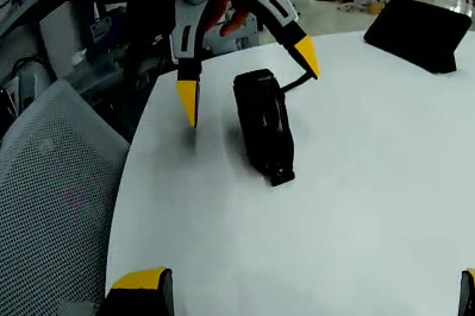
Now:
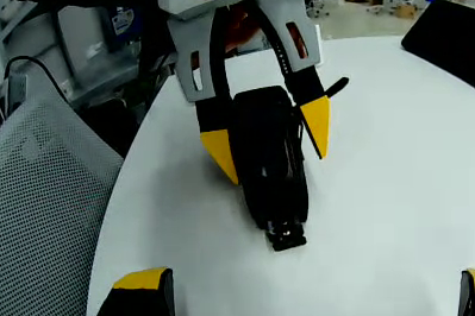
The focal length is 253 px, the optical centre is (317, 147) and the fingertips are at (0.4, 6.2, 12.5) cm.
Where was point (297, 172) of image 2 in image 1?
[285, 127]
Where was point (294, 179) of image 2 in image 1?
[284, 133]
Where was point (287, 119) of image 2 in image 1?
[274, 91]
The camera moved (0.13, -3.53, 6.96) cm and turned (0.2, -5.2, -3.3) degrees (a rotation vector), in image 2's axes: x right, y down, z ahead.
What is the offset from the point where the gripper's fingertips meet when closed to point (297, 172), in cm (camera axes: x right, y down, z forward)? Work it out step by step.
In image 1: (285, 127)
Lens distortion: small
With the camera's turn undone = (285, 127) rotated by (-0.2, 5.2, 3.3) degrees = (309, 127)
Shift in y = 127 - 172 = -45 px
Pixels from centre = 127 - 147 = -20 px
Depth = (focal length * move down - pixels from centre * move ahead) / shift = (253 * (-3.53) - (-20) * 6.96) / (-45) = (-893.09 - (-139.2)) / (-45) = -753.89 / (-45) = 16.8 cm
Right of the camera = (x - centre x) * depth / focal length = (297 - 317) * 16.8 / 253 = -1.3 cm
Down from the camera = (y - centre y) * depth / focal length = (172 - 147) * 16.8 / 253 = 1.7 cm
Offset = (right, down, depth) - fingertips = (-1.3, 1.7, 16.8) - (0.4, 6.2, 12.5) = (-1.7, -4.5, 4.3) cm
Would closing now pinch that exact spot? no
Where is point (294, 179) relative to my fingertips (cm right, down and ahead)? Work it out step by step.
In image 1: (284, 133)
Lens distortion: small
With the camera's turn undone = (284, 133) rotated by (-0.2, 5.2, 3.3) degrees = (308, 133)
Shift in y = 133 - 179 = -46 px
Pixels from centre = 133 - 147 = -14 px
Depth = (focal length * move down - pixels from centre * move ahead) / shift = (253 * (-3.53) - (-14) * 6.96) / (-46) = (-893.09 - (-97.44)) / (-46) = -795.65 / (-46) = 17.3 cm
Right of the camera = (x - centre x) * depth / focal length = (294 - 317) * 17.3 / 253 = -1.6 cm
Down from the camera = (y - centre y) * depth / focal length = (179 - 147) * 17.3 / 253 = 2.2 cm
Offset = (right, down, depth) - fingertips = (-1.6, 2.2, 17.3) - (0.4, 6.2, 12.5) = (-2.0, -4.0, 4.8) cm
Would closing now pinch that exact spot? no
